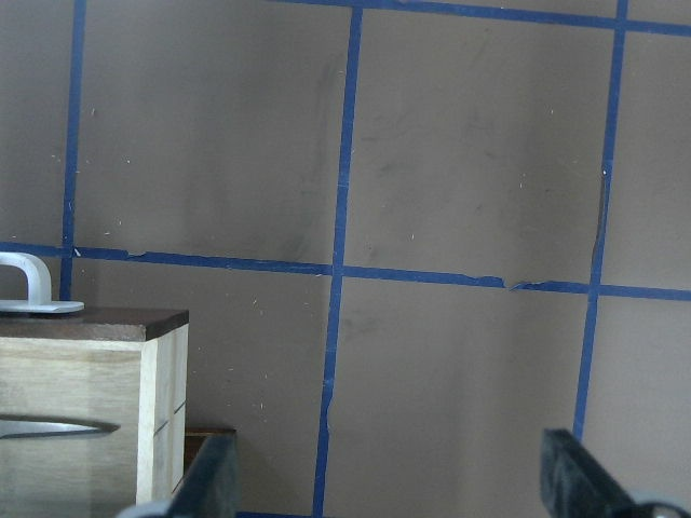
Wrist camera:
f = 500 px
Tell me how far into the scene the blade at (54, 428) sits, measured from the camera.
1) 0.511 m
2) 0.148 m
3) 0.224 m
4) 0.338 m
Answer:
4
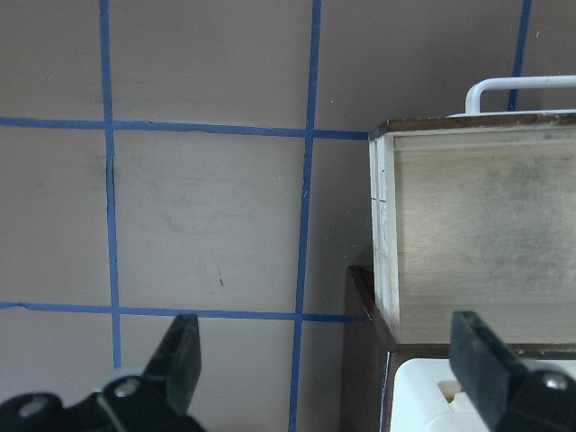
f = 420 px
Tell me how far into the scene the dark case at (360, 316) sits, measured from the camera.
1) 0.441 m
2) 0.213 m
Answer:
1
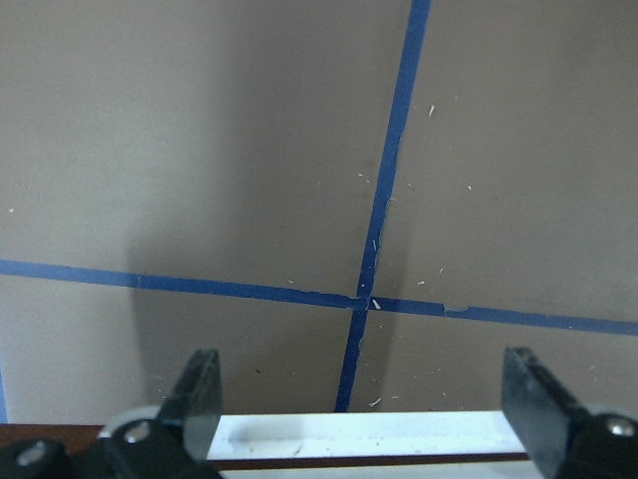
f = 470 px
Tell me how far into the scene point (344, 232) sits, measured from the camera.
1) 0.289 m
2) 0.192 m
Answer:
1
